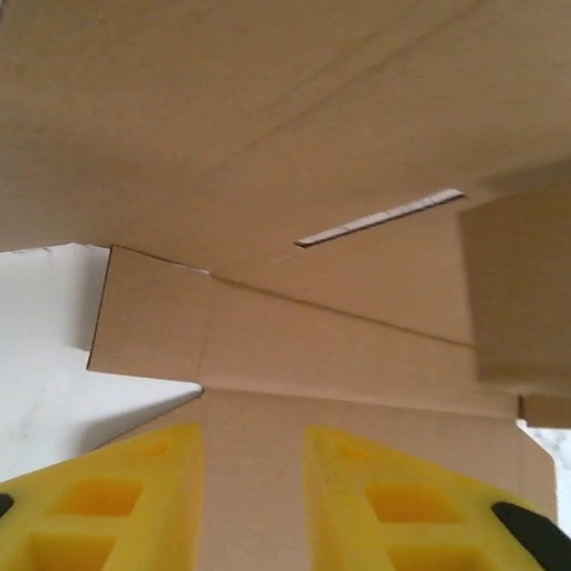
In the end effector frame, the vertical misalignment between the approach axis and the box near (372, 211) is 1 inch up.
